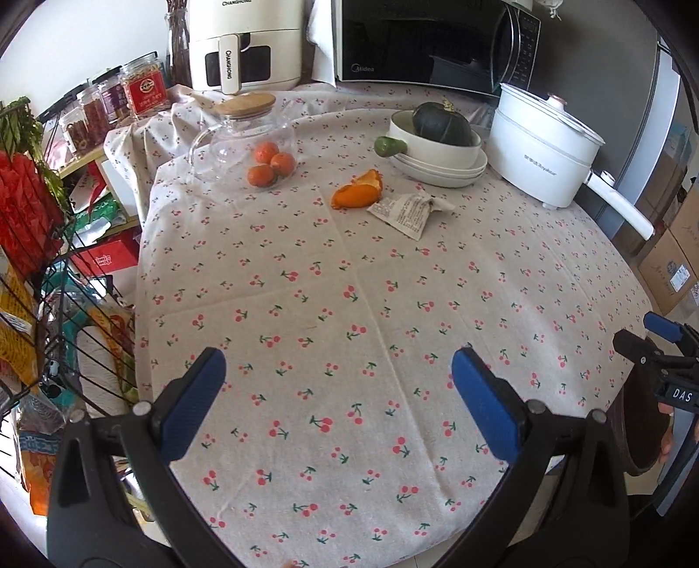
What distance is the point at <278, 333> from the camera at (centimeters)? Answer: I'd estimate 23.5 centimeters.
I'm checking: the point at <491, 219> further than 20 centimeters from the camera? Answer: Yep.
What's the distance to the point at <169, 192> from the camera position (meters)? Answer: It's roughly 0.359 meters from the lens.
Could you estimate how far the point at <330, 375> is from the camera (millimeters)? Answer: About 213 millimeters from the camera.
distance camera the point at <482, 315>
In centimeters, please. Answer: The point at <482, 315> sits about 24.8 centimeters away.
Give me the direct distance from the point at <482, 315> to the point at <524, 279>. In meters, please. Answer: The distance is about 0.085 meters.
